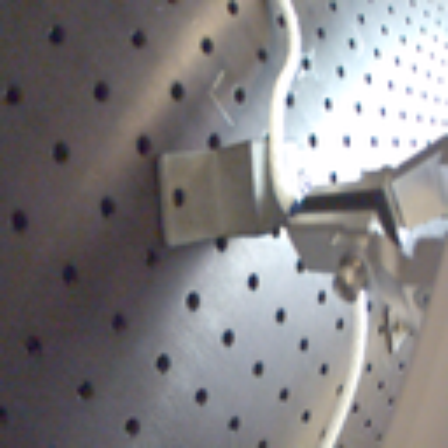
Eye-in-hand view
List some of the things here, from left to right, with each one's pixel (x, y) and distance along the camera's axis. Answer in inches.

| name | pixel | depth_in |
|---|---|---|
| perforated metal panel | [110, 337] | 5.5 |
| metal bracket | [204, 194] | 6.4 |

